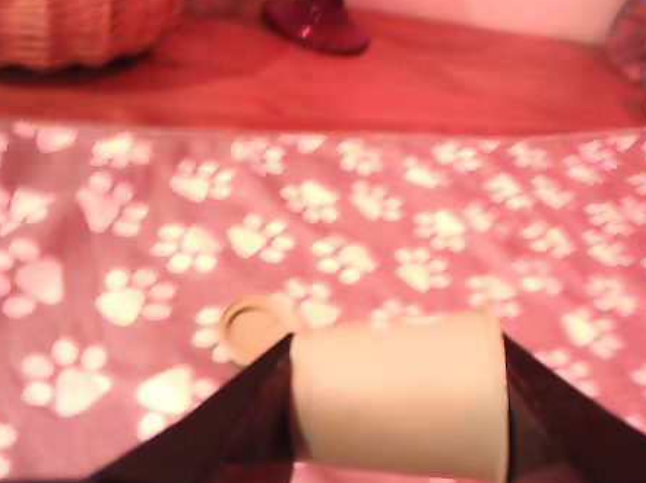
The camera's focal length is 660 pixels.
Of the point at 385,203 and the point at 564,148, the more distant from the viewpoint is the point at 564,148.
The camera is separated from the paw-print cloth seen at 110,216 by 31.6 cm.
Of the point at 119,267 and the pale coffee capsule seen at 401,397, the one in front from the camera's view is the pale coffee capsule seen at 401,397.
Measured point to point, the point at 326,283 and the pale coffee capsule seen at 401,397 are 21.4 cm apart.
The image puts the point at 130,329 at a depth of 27.5 cm.
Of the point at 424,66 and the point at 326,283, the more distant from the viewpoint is the point at 424,66.
